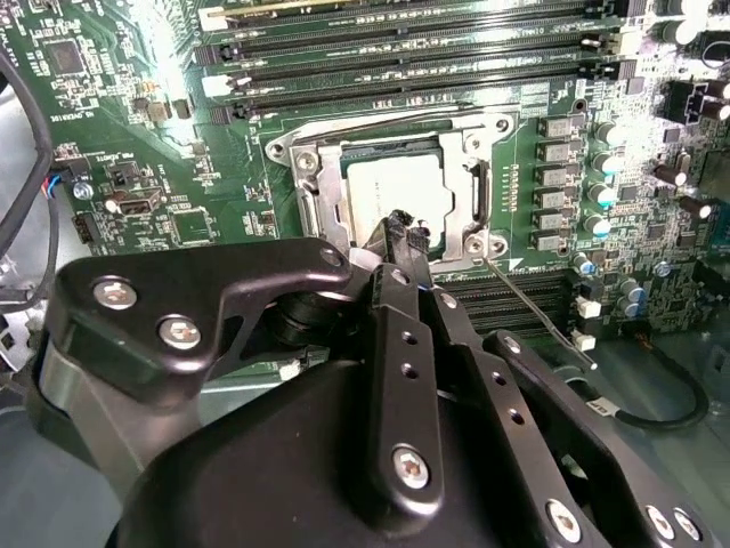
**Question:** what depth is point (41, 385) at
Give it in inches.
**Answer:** 2.9in

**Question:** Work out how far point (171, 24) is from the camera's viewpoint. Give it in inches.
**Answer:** 6.6in

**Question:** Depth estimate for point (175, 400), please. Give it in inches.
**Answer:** 2.7in

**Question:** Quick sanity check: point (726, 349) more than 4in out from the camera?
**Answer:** Yep

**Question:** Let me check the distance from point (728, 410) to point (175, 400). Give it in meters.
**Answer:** 0.227m

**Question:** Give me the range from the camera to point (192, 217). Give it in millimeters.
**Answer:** 204mm

